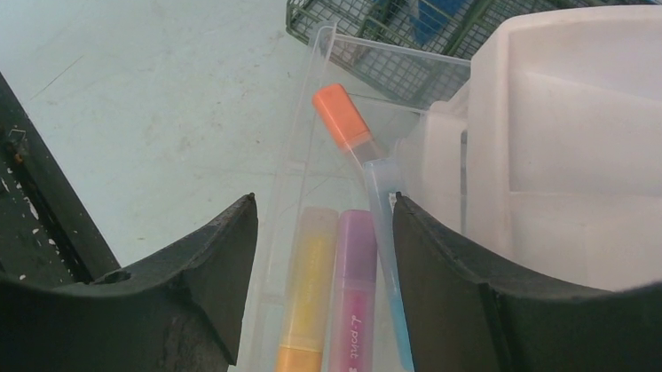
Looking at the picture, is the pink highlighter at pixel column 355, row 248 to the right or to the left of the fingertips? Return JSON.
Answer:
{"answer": "right"}
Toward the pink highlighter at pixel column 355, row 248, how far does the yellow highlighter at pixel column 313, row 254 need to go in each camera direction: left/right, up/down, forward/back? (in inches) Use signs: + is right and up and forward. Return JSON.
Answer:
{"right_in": 0.9, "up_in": 0.1, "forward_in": 0.0}
